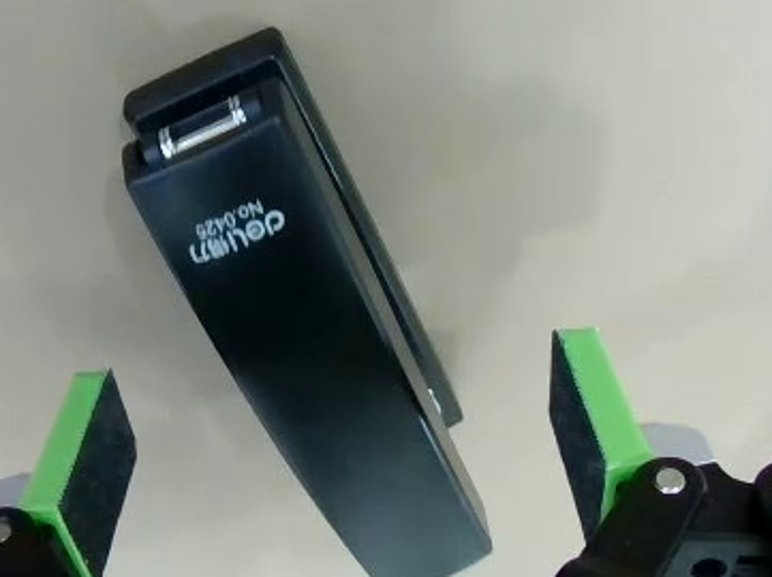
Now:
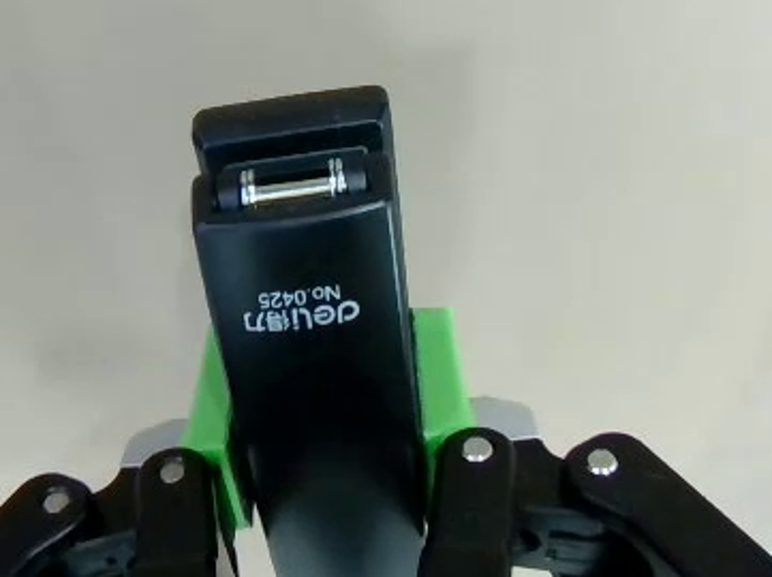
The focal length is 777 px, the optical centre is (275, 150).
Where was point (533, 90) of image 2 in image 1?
[635, 88]
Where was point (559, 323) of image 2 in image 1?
hidden
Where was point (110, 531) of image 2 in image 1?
on the gripper
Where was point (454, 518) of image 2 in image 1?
on the gripper
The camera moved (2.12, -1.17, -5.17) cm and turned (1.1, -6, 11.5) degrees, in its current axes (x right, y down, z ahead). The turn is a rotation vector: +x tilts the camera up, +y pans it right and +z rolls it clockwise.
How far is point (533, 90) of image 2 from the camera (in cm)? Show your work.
In image 1: (635, 88)
Lens distortion: too large to triangulate
Depth ≈ 20.0 cm
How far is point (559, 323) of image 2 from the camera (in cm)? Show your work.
In image 1: hidden, so can't triangulate
Depth ≈ 24.2 cm
